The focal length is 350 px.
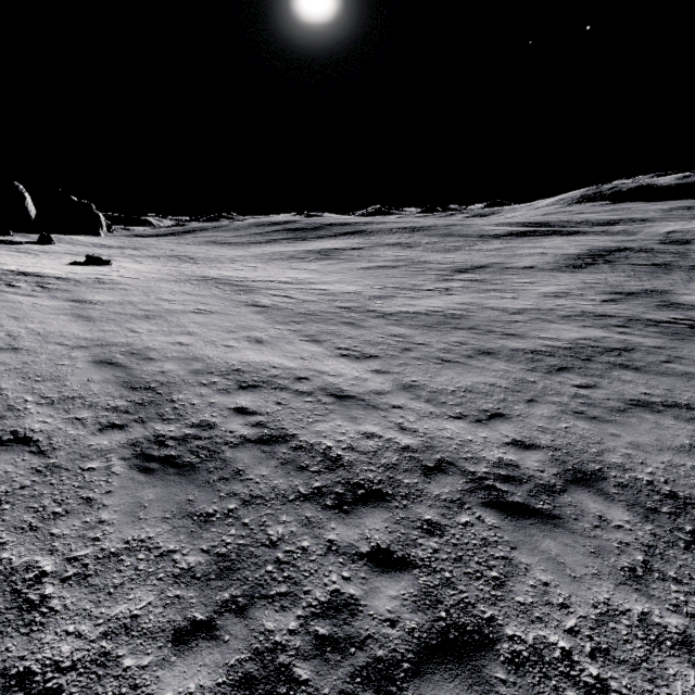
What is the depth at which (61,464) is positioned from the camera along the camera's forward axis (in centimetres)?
545

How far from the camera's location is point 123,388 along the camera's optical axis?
7.67 meters

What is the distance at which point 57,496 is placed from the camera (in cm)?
491

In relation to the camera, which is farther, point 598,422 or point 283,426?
point 598,422

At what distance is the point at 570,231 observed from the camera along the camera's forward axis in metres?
52.0

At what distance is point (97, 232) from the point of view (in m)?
60.3

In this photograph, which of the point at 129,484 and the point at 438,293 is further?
the point at 438,293

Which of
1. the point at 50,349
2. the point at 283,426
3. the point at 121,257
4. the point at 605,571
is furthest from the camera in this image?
the point at 121,257

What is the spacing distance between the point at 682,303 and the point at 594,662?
67.9 feet

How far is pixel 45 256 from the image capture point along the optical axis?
27.2m

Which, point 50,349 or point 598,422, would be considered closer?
point 598,422

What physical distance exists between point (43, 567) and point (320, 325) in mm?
10505

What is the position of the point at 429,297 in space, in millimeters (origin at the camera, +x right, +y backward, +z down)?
(4649, -19703, -2863)

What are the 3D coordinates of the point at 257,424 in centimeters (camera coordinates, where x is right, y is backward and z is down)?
(-181, -704, 155)

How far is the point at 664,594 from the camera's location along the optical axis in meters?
4.45

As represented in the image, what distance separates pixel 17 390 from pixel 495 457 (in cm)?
960

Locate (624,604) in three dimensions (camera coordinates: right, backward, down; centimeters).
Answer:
(343, -430, 318)

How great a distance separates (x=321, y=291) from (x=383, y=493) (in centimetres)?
1581

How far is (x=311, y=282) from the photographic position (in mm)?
23078

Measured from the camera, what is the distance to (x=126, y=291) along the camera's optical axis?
52.4 feet

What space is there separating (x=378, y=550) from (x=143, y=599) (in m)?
2.83

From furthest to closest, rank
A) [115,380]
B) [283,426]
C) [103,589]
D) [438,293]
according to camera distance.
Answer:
1. [438,293]
2. [115,380]
3. [283,426]
4. [103,589]

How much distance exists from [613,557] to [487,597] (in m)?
2.14
